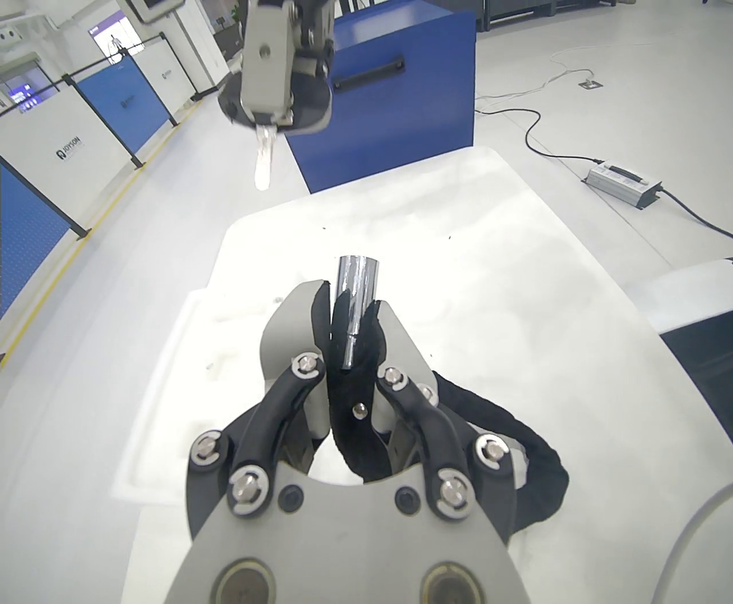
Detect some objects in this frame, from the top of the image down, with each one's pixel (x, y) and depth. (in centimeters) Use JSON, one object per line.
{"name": "wall-mounted display screen", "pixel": [116, 32], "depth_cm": 372.5}
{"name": "white partition panel", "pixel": [157, 62], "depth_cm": 397.8}
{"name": "blue metal cabinet", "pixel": [402, 72], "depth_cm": 48.5}
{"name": "blue partition panel", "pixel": [119, 92], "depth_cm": 326.0}
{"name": "silver power adapter", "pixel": [639, 191], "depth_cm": 101.0}

